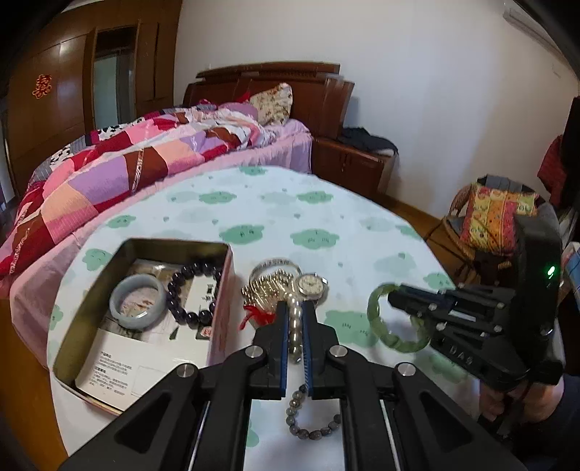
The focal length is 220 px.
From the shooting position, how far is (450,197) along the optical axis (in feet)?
4.584

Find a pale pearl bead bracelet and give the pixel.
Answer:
(295, 328)

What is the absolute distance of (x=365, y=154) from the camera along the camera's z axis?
128.9cm

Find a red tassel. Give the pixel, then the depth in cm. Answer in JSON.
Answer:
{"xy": [255, 316], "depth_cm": 21.6}

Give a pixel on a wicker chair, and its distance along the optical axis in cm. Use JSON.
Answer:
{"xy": [460, 200], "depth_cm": 87.0}

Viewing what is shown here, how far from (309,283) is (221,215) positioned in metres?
0.195

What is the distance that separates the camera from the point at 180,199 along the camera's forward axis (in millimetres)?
379

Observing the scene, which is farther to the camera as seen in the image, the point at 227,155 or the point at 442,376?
the point at 227,155

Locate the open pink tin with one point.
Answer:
[91,289]

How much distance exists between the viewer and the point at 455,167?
1.259 meters

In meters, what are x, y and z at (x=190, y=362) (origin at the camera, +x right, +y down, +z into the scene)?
(-0.094, 0.105, 0.172)

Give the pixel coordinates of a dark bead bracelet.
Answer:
(189, 296)

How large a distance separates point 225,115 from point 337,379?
1509mm

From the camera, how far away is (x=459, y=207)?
887 millimetres

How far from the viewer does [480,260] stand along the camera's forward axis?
2.032 feet

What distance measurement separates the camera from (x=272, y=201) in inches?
15.56

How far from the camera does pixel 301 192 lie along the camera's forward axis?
1.406 ft

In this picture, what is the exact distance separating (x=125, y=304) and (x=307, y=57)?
2.065 m

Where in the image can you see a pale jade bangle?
(137, 301)

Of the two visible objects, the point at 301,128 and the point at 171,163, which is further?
the point at 301,128

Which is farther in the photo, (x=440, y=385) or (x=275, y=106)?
(x=275, y=106)

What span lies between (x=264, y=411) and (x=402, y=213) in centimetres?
179.8

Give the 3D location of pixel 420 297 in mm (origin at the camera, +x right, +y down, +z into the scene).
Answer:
(114, 42, 172)
